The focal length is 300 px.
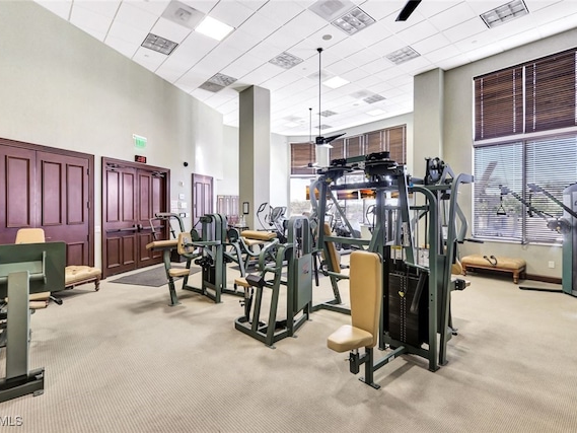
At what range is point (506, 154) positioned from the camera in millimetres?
6402

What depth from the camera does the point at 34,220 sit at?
15.5ft

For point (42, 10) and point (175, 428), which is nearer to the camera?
point (175, 428)

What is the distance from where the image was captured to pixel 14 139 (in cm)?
440

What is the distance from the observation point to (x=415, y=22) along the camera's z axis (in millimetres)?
5210

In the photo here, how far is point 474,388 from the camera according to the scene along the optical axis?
2461 mm

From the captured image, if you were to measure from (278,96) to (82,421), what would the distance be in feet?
26.3

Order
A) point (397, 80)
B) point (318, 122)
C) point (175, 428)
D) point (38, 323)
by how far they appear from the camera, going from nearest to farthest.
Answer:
point (175, 428) < point (38, 323) < point (397, 80) < point (318, 122)

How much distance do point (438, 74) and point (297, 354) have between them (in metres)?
6.89

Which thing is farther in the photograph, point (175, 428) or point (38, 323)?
point (38, 323)

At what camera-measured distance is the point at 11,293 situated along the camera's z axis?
2230mm

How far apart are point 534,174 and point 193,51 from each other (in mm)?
7144

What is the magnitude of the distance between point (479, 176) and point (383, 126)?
14.5ft

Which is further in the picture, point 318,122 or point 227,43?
point 318,122

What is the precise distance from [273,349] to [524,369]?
7.47 feet

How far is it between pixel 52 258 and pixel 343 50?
5.99 m

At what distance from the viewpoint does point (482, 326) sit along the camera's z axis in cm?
378

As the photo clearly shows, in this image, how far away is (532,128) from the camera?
6.05 metres

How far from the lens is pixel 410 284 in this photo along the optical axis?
2878 millimetres

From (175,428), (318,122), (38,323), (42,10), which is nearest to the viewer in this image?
(175,428)

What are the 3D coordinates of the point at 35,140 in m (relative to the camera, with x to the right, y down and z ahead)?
(-4.06, -1.22, 4.68)

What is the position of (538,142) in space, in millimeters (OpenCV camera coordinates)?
(4846, -1437, 6033)

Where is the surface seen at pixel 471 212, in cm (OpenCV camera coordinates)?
(400, -9, 678)
